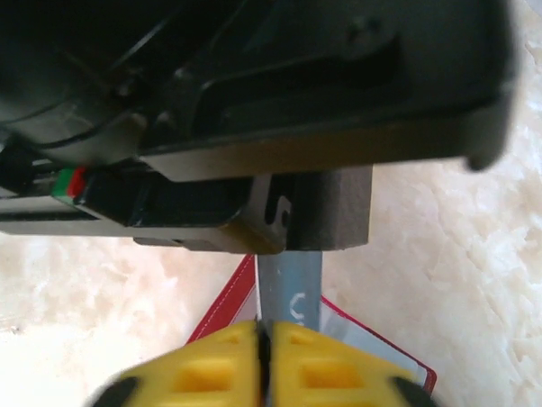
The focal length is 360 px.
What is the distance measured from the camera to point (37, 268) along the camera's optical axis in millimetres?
217

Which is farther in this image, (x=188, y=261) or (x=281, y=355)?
(x=188, y=261)

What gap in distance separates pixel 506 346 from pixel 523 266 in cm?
7.1

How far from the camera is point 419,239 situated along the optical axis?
0.28 meters

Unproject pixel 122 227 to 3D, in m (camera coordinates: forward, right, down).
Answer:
(0.065, -0.027, 0.004)

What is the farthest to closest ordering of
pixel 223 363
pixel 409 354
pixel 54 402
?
pixel 409 354, pixel 54 402, pixel 223 363

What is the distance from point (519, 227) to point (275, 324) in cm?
31.4

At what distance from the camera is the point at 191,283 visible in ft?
0.77

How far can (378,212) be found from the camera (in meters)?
0.28

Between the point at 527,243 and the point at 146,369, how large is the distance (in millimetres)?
343

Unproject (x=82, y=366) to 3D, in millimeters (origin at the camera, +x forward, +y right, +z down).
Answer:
(203, -111, 95)

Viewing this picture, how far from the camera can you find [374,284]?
0.26m

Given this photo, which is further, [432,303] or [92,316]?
[432,303]

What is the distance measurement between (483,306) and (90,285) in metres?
0.28

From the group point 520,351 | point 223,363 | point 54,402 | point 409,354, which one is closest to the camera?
point 223,363

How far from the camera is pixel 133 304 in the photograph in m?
0.22

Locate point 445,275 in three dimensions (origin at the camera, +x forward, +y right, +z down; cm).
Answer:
(27.8, 13.6, 5.6)

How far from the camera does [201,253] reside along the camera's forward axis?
243 millimetres

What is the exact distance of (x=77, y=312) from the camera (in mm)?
213

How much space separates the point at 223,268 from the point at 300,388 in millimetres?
186

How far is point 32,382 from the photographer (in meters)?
0.20

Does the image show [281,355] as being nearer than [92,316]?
Yes

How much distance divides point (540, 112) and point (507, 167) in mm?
94
